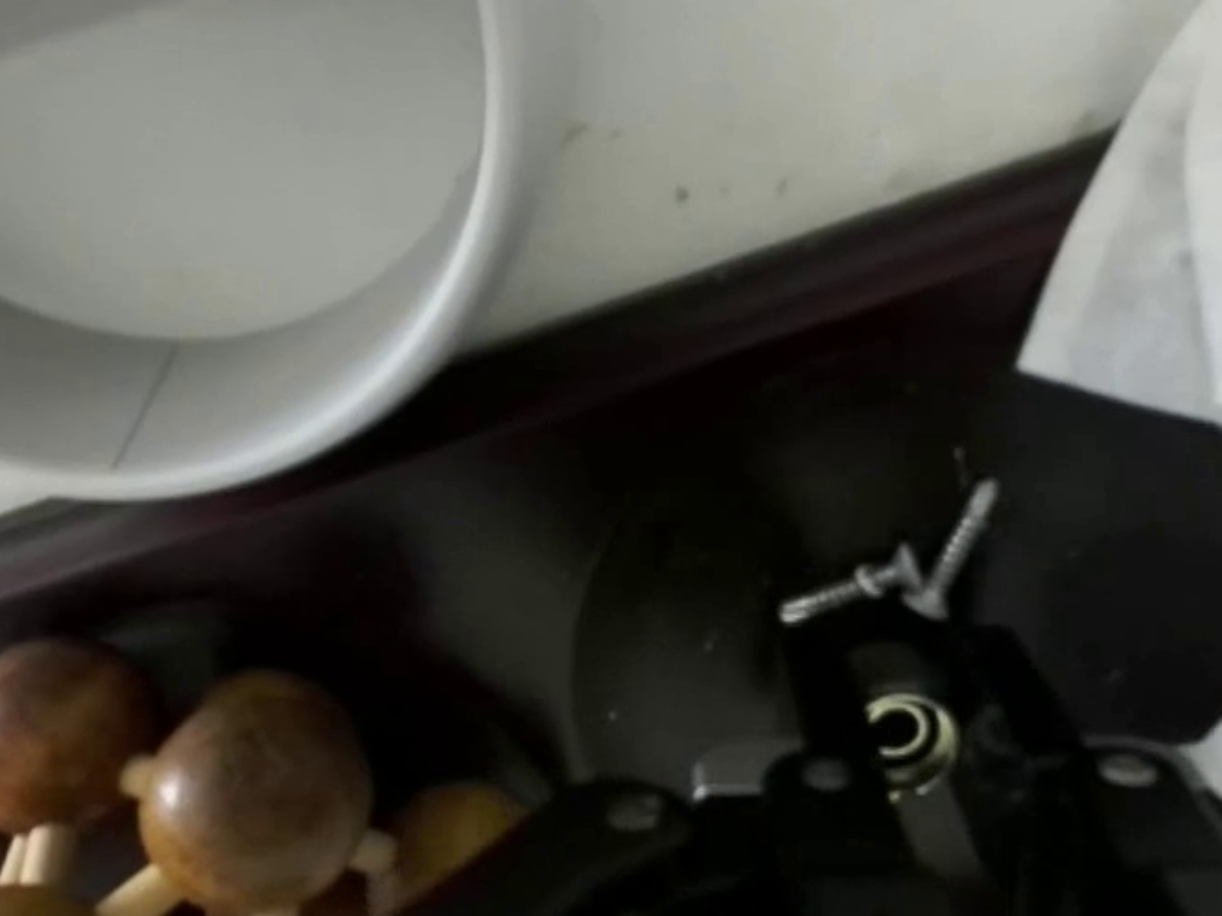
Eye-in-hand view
In this image, is the wooden ball model narrower than 1 centimeter? nope
I want to know how far the wooden ball model is from the camera. Give it in cm. Roughly is fine. 14
Report the depth value at the dark tray. Give it in cm. Roughly is fine. 17
